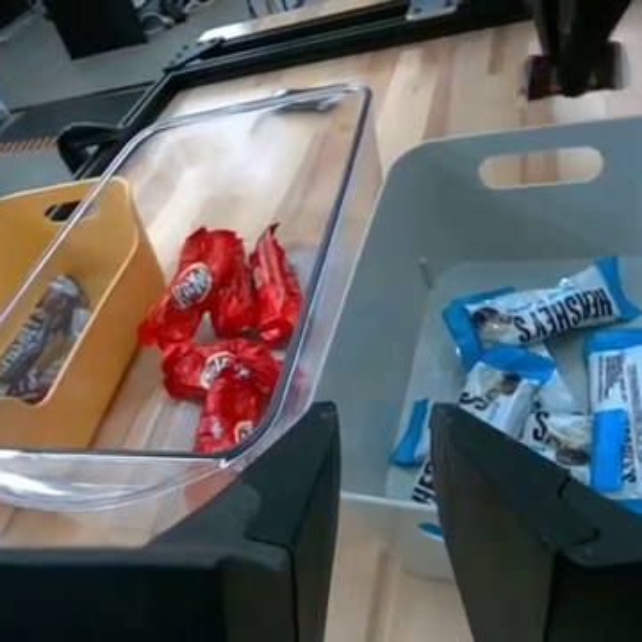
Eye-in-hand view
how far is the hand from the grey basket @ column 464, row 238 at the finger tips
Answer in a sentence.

The gap from the gripper tips to the grey basket @ column 464, row 238 is around 9.2 inches.

